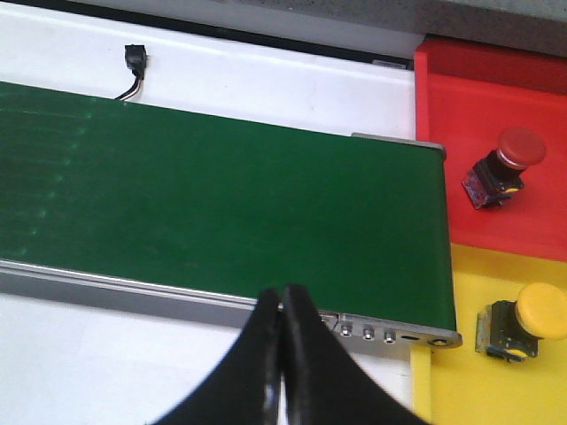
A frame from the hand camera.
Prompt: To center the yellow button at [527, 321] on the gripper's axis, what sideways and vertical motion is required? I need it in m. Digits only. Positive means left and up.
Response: (-0.154, -0.100)

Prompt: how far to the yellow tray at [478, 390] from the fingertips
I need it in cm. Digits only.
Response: 27.7

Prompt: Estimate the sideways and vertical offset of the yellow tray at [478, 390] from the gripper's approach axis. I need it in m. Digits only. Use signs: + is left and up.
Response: (-0.143, -0.175)

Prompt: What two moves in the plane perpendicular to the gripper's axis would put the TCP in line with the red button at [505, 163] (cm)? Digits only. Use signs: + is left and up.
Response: (-18.0, -2.6)

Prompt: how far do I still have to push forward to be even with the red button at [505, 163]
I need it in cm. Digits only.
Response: 25.4

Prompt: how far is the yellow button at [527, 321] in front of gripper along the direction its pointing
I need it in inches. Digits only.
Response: 5.5

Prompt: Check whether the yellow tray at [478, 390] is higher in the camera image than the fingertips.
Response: no

